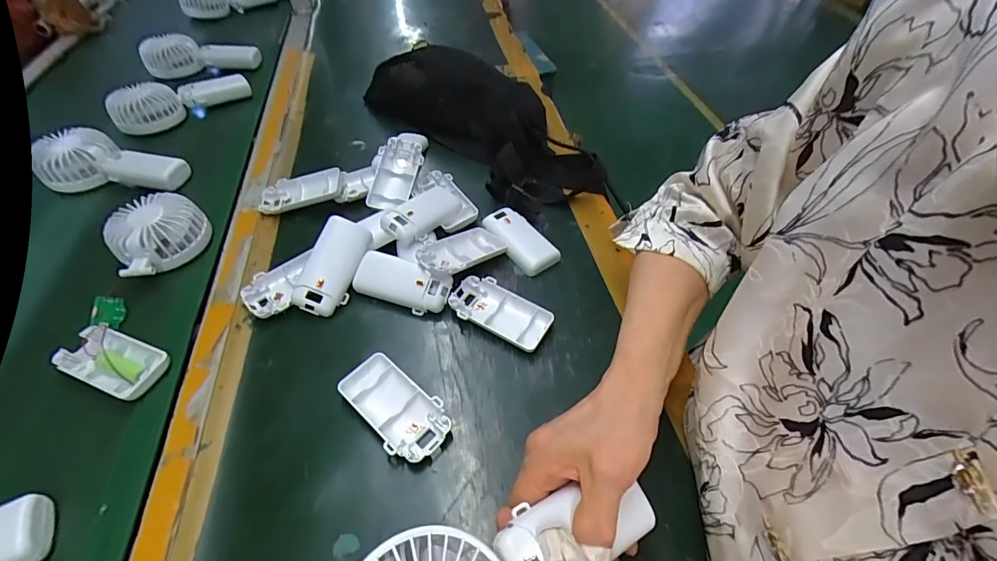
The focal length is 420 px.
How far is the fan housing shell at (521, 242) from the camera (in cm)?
46.1
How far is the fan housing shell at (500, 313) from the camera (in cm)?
39.8
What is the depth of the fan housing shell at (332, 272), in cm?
40.5
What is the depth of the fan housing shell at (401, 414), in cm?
33.9
